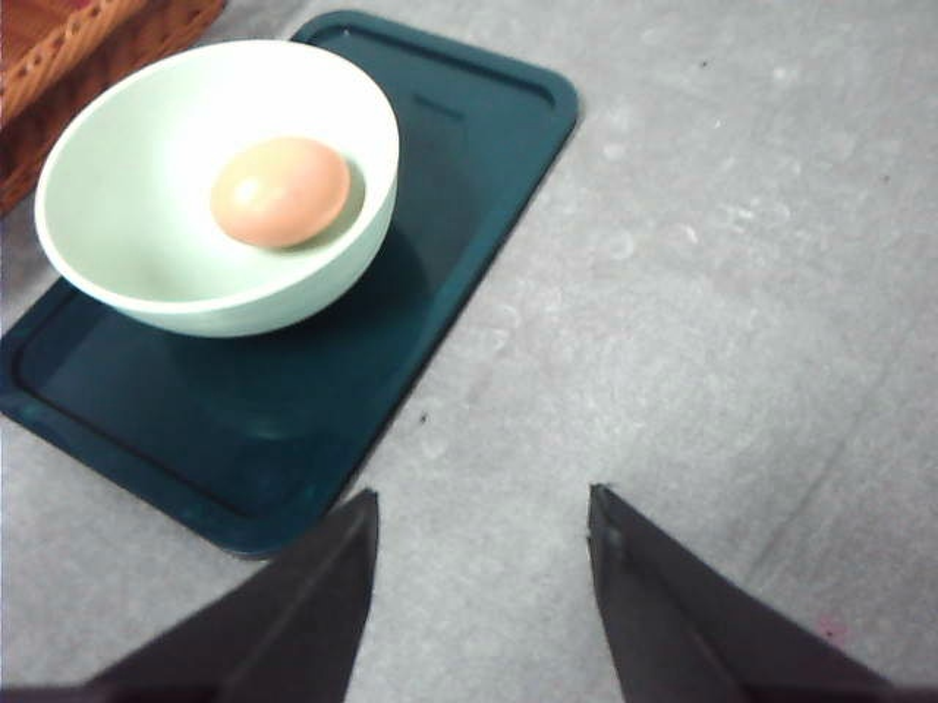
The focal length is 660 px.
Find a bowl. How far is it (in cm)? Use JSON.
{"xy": [128, 230], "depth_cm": 26.8}
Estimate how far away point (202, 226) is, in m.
0.29
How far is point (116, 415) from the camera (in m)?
0.26
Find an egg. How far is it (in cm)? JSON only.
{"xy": [282, 191], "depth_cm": 26.6}
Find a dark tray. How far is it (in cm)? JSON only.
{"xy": [239, 435], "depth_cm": 25.7}
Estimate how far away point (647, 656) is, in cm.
9.2
